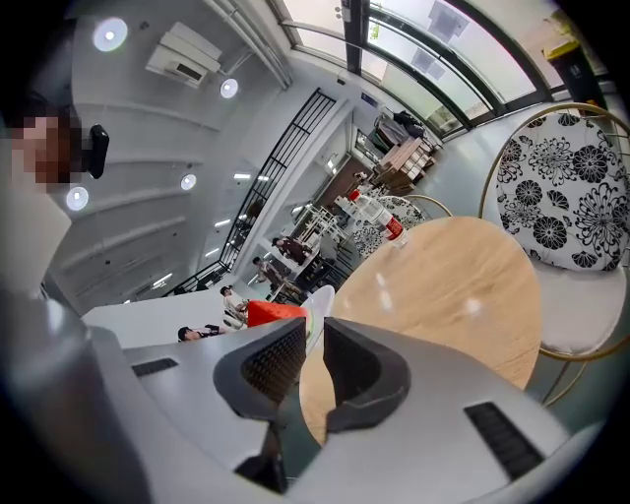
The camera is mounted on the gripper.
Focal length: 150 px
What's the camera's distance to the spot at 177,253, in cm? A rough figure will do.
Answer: 460 cm from the camera.
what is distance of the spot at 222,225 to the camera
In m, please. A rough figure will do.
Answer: Somewhere near 5.25 m.
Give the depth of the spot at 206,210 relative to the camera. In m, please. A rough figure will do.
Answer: About 4.49 m.
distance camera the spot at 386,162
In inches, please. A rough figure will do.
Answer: Looks like 96 in.
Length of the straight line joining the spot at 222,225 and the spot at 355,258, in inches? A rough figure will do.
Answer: Close to 202 in.
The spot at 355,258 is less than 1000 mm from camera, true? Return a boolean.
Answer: False
